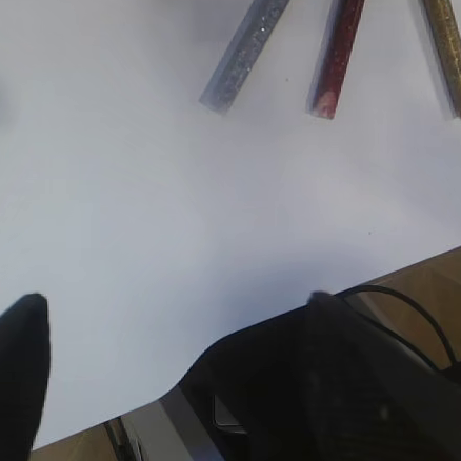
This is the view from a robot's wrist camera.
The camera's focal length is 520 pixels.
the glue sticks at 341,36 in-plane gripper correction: 10.6 cm right; 4.6 cm up
